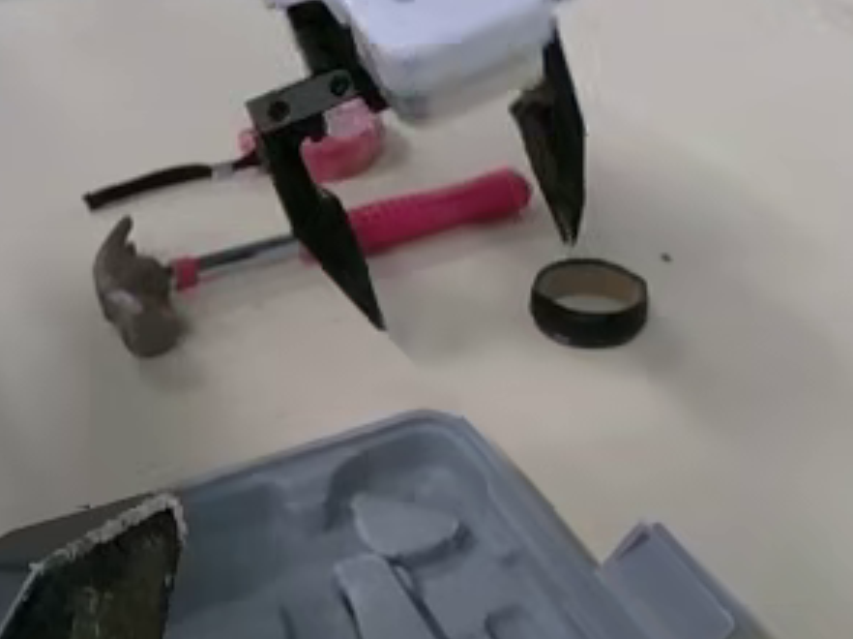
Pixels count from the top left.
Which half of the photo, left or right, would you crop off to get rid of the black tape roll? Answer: right
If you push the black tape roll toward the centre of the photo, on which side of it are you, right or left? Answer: right
